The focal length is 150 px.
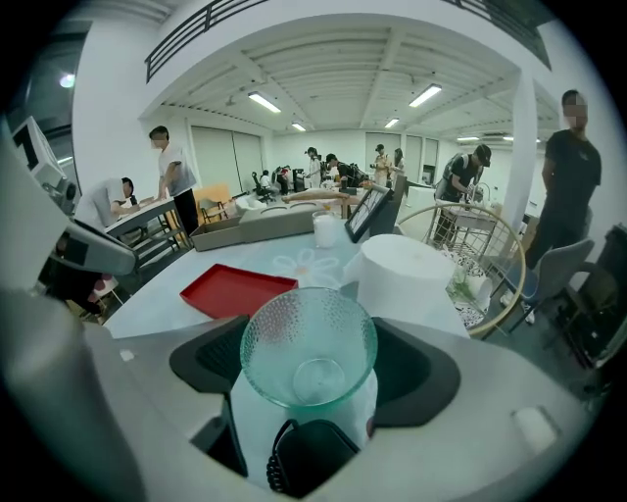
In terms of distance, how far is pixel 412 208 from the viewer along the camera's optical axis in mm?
3323

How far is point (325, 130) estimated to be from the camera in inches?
174.29

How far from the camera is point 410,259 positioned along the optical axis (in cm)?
11.7

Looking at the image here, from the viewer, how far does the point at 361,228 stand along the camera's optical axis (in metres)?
0.345

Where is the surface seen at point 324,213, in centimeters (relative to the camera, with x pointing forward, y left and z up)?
(34.7, -2.9, 8.4)

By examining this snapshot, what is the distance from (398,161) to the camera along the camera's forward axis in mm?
2663

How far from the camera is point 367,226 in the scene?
341 millimetres

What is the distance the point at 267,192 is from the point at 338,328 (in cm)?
545.6

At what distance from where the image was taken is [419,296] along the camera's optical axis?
105 mm

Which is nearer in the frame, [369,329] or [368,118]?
[369,329]

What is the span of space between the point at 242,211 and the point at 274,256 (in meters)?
3.227

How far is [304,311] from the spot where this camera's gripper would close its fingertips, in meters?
0.015

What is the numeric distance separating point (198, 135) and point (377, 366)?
470.3 centimetres

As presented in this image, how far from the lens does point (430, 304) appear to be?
11.0 centimetres

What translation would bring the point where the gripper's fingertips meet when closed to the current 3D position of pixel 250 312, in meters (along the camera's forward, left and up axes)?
(0.088, 0.082, -0.039)

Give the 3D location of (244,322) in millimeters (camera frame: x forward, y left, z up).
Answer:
(74, 38, -41)

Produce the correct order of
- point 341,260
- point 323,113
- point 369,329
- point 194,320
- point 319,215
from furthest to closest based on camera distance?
point 323,113, point 319,215, point 341,260, point 194,320, point 369,329

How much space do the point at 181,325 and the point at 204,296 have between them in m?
0.062

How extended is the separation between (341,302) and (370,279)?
57mm

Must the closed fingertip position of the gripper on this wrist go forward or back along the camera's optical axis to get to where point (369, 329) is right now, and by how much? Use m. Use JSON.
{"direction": "back", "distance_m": 0.038}

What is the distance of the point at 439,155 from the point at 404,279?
21.547 ft

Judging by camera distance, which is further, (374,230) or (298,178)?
(298,178)

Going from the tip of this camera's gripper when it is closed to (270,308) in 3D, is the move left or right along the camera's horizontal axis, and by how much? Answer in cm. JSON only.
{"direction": "left", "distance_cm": 2.0}

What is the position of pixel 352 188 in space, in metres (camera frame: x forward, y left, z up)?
(1.809, -0.509, 0.770)

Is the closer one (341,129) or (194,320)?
(194,320)

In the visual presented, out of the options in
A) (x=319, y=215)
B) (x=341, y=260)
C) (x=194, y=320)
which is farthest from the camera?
(x=319, y=215)

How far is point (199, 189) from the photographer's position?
2.713m
